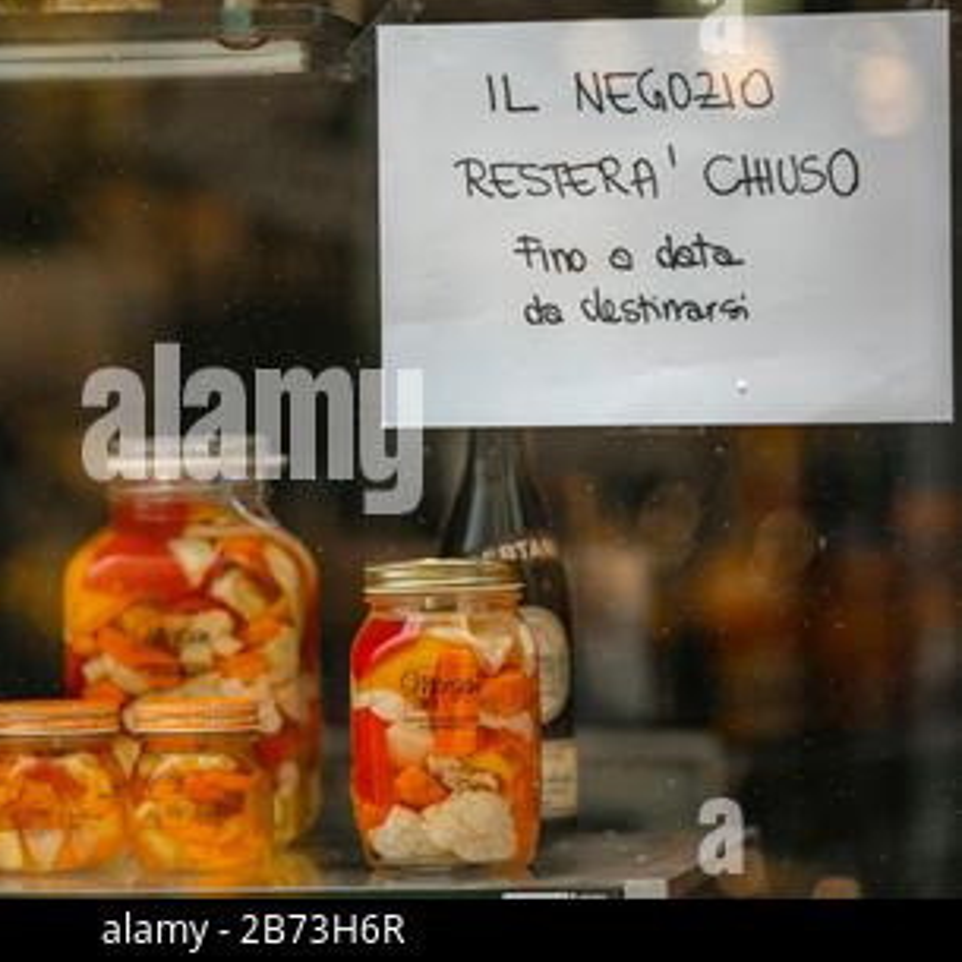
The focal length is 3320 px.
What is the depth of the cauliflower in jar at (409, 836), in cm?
264.1
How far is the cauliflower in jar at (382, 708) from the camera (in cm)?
265.2
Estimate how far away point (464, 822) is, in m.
2.627
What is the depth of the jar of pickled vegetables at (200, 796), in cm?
264.5
